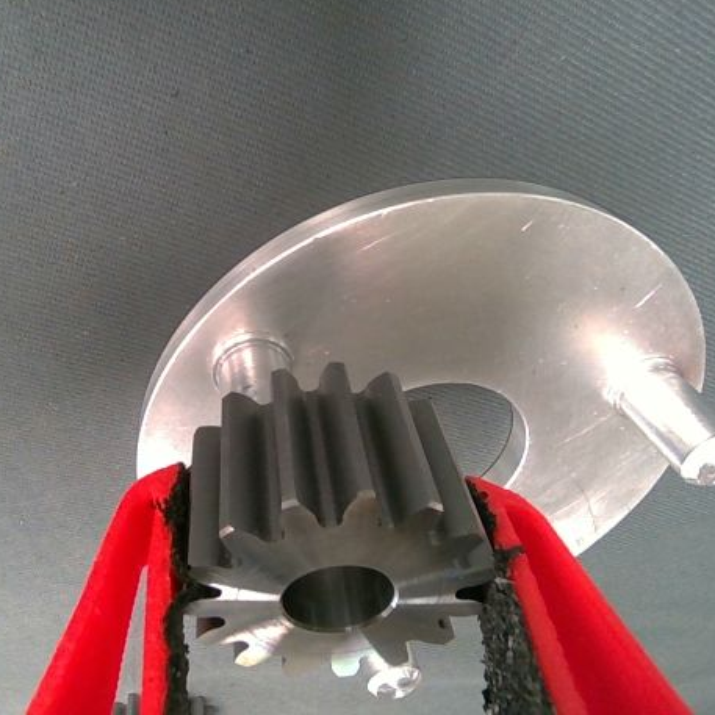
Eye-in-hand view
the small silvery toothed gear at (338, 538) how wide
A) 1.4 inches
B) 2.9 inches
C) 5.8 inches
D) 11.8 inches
A
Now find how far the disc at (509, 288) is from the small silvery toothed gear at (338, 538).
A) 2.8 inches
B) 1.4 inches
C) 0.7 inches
A
